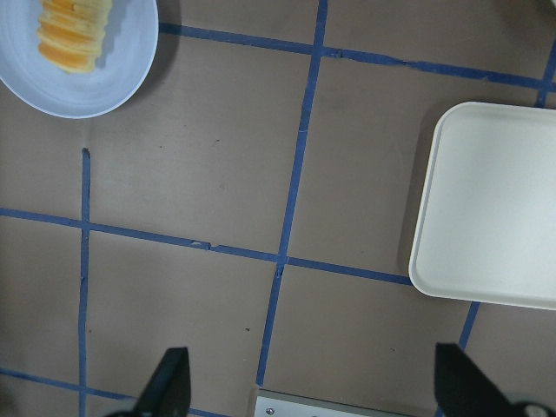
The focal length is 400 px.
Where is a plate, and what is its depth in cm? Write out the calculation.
Pixel: (485, 239)
Edge pixels: (481, 301), (500, 105)
Apparent span = sqrt((500 - 481)^2 + (301 - 105)^2) = 197 px
Actual span ≈ 22.3 cm
Depth = focal length * actual span / apparent span = 400 * 22.3 / 197 = 45.3 cm
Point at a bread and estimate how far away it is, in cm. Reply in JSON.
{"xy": [70, 32], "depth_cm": 39.4}
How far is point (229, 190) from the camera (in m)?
0.47
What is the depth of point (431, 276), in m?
0.47
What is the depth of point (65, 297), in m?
0.53
